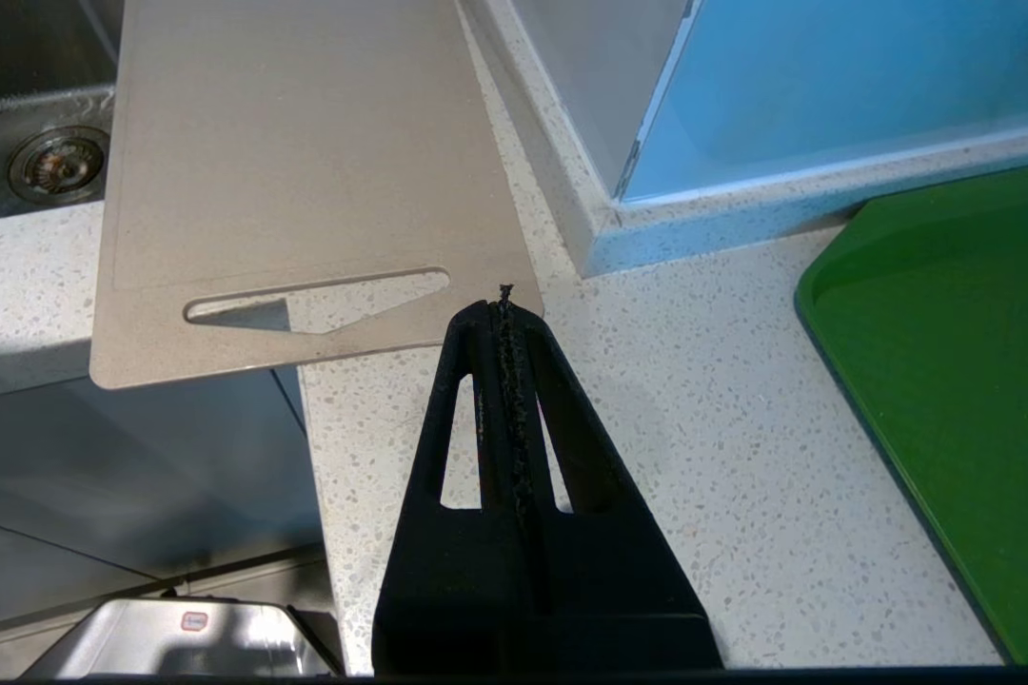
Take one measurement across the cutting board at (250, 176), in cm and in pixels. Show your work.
True span ≈ 23.6 cm
Opposite edges: (106, 196), (495, 143)
Apparent span = √((495 − 106)² + (196 − 143)²) = 393 px
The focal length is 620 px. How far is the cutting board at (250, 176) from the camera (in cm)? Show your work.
Distance = focal length × true span / apparent span = 620 × 23.6 / 393 = 37.2 cm
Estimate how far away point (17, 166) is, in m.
0.66
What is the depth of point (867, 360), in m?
0.30
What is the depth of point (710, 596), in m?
0.25
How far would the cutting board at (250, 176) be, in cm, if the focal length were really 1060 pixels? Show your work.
Distance = focal length × true span / apparent span = 1060 × 23.6 / 393 = 63.7 cm
